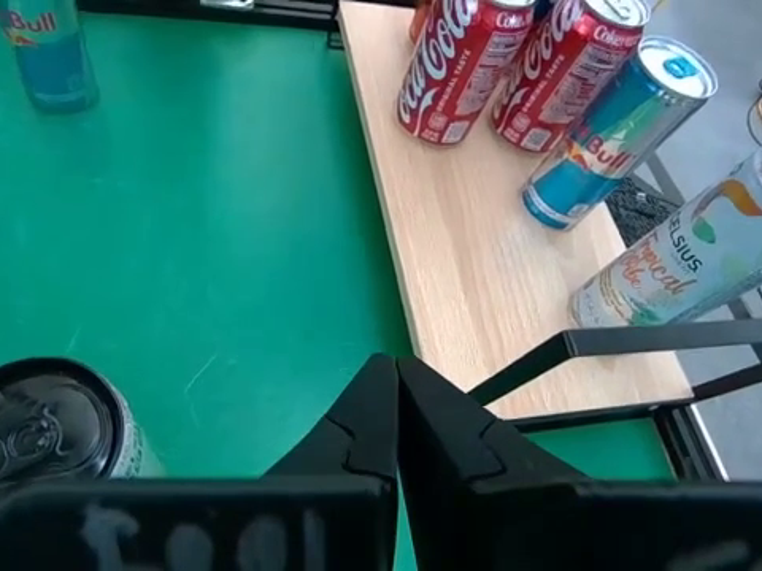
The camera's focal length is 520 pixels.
- With the camera turned upside down around its lens axis, which side of the red Coca-Cola can at 475,30 would the dark-topped can at 34,427 be on, right or left?
- right
- If the gripper were lined up over the red Coca-Cola can at 475,30 but meant to reach the blue-tabbed can at 662,86, which way should it shift in the image, left or right?
- right
- Which way should a virtual pan shift the view, left or right, so that the blue-tabbed can at 662,86 drifts toward the centre?
- right
- Which fits the blank to make this false, farther from or closer to: 'the red Coca-Cola can at 475,30 is ___ the camera than the dark-topped can at 34,427'?
- closer to
- Someone directly behind the camera, looking where it looks, wants to face the blue Red Bull can at 42,29. Should they turn left or right?
- left
